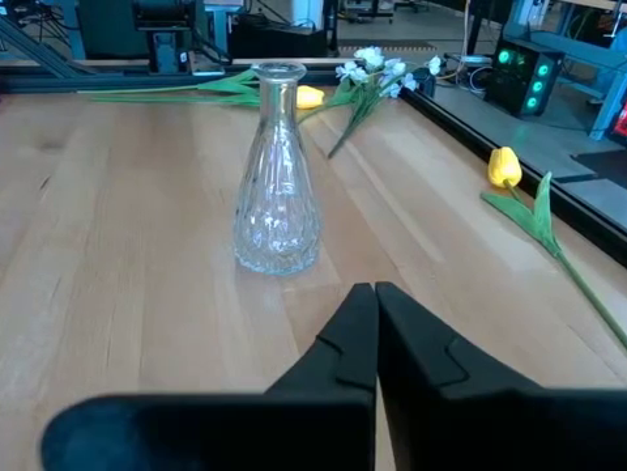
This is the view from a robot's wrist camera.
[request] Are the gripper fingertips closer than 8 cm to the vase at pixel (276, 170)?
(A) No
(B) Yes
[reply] A
